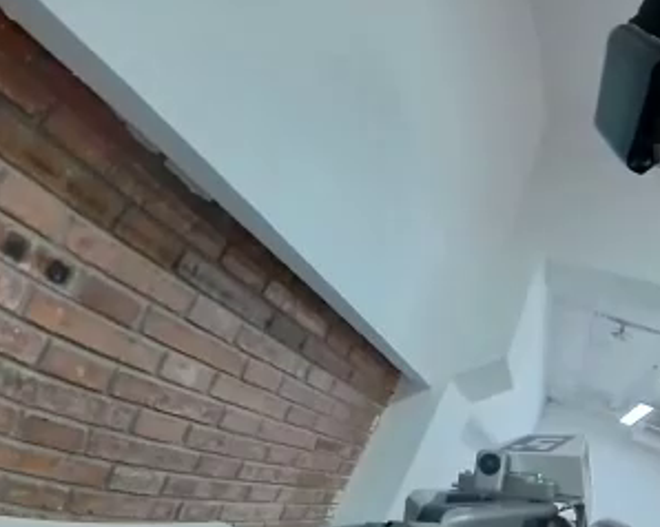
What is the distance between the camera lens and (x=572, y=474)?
17.0 cm

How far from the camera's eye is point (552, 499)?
0.529 ft

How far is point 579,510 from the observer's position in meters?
0.154

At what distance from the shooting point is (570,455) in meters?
0.179

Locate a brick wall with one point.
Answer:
(9, 315)

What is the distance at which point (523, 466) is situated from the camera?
192 mm
